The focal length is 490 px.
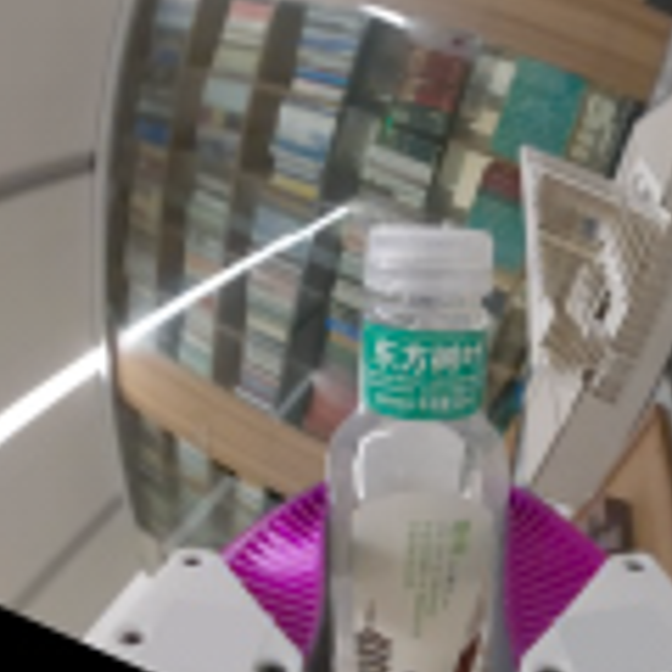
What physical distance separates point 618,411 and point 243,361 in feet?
8.498

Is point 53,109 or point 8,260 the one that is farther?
point 8,260

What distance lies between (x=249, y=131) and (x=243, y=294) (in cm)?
88.7

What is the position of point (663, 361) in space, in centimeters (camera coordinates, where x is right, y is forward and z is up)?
(36.7, 46.6, -3.6)

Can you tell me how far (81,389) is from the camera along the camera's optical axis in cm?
356.4

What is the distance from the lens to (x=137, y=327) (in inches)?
128.40

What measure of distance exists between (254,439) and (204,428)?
0.453m

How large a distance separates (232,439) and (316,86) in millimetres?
2336

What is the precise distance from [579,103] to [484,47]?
1.465 ft

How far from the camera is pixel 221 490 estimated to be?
3712mm

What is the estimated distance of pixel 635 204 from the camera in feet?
1.508

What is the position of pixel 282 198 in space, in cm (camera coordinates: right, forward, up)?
(-27.3, 232.9, 66.3)

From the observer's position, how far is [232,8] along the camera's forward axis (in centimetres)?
199.8

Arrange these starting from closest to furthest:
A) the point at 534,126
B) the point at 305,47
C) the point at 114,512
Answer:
the point at 534,126 → the point at 305,47 → the point at 114,512

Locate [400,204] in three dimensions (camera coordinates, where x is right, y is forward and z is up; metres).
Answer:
(0.275, 2.087, 0.578)

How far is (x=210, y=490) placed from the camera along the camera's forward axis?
3.794 metres

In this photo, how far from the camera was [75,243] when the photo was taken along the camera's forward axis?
9.470 feet

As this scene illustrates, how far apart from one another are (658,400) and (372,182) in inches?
71.72

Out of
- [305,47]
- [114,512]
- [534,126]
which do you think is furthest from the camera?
[114,512]

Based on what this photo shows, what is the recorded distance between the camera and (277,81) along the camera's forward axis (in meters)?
2.084

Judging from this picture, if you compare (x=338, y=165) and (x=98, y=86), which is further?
(x=98, y=86)

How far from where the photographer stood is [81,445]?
12.329ft

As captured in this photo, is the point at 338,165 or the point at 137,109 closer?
the point at 338,165
